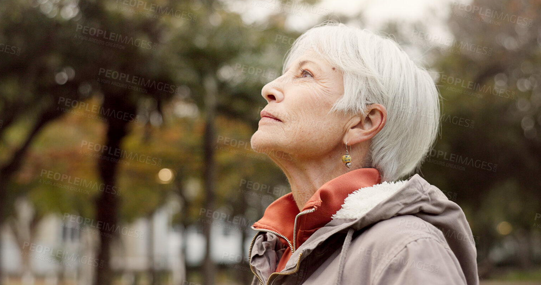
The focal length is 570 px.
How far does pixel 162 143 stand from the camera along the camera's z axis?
17.3 meters

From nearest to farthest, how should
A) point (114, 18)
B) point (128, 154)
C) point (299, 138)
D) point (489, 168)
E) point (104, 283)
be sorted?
point (299, 138)
point (114, 18)
point (104, 283)
point (128, 154)
point (489, 168)

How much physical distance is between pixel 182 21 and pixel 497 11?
332 inches

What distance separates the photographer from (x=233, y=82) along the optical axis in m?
10.2

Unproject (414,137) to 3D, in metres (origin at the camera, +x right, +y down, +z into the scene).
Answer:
(0.50, -0.02, 1.94)

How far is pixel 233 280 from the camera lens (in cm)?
2994

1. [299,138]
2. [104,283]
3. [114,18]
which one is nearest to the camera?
[299,138]

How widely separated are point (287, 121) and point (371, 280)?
0.65 meters

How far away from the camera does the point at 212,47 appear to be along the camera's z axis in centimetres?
918

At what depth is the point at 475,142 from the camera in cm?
1829

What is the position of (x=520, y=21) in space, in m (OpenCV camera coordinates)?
(6.15, -2.98, 13.67)

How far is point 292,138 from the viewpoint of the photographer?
1860mm

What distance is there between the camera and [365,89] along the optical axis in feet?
6.08

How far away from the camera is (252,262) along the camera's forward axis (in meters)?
1.98

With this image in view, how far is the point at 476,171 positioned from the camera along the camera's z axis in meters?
19.7

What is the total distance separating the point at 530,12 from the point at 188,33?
8332mm

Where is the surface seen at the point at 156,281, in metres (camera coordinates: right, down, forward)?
(-4.84, 5.91, 24.49)

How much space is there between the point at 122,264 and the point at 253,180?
63.8ft

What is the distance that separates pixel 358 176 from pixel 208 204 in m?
9.65

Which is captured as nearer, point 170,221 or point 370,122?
point 370,122

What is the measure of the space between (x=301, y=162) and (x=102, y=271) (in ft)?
34.2

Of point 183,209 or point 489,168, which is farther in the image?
point 183,209

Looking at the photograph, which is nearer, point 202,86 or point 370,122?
point 370,122
